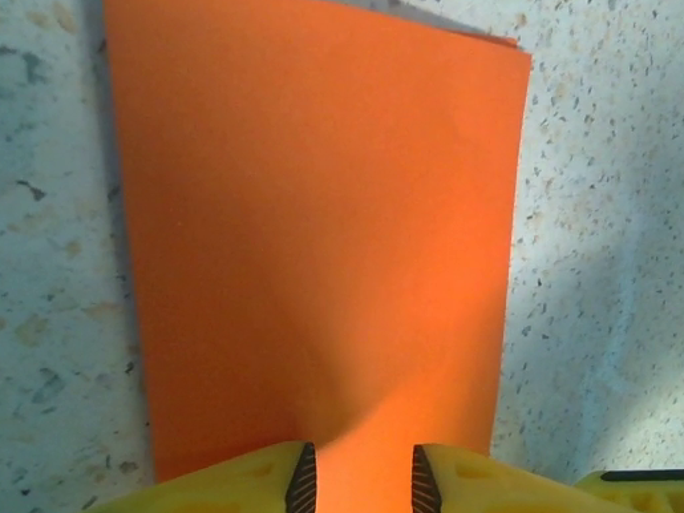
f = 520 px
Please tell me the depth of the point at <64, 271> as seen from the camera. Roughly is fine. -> 73 mm
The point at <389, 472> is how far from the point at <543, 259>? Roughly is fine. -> 74 mm
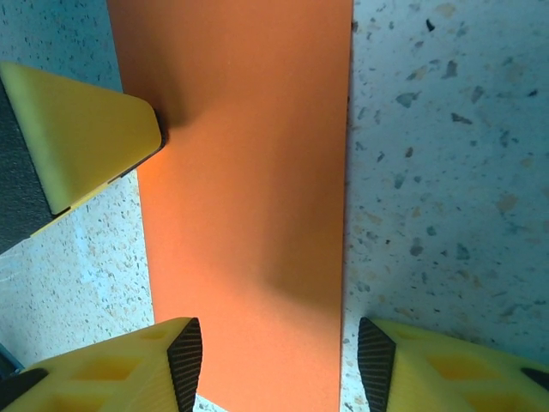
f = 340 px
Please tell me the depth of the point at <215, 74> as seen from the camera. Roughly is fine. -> 105 mm
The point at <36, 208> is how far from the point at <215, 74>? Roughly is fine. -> 62 mm
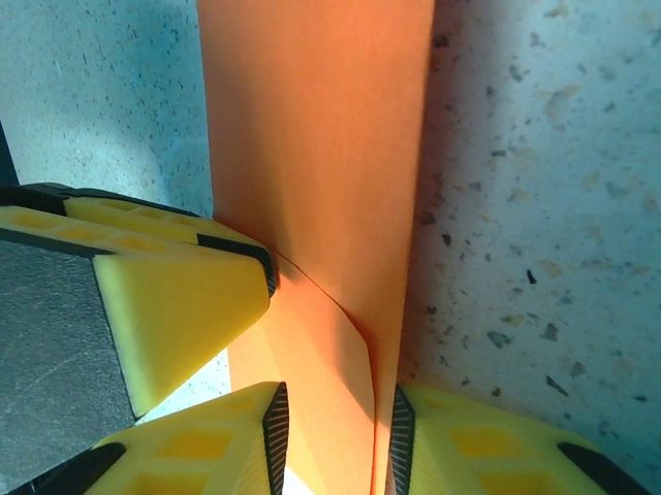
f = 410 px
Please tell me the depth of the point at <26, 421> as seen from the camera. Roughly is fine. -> 82 mm
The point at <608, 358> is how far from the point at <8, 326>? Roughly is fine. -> 108 mm
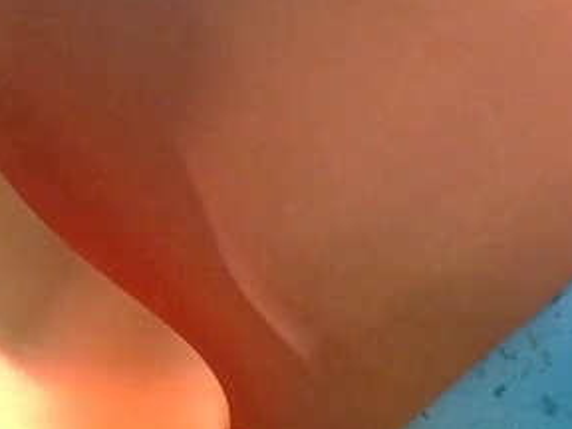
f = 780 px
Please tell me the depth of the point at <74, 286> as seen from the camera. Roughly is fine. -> 105 mm
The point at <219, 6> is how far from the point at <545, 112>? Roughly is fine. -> 41 mm
